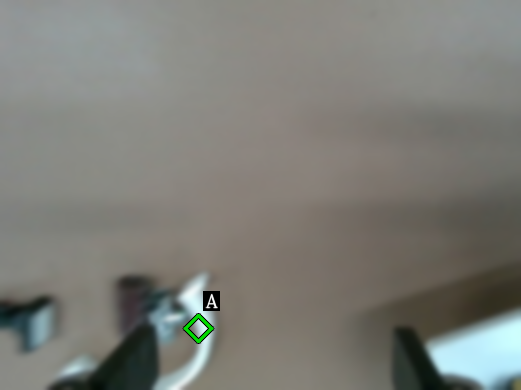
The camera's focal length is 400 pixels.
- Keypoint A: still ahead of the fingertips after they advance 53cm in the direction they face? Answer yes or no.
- no
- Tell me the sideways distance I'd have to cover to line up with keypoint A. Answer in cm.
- left 10.3cm
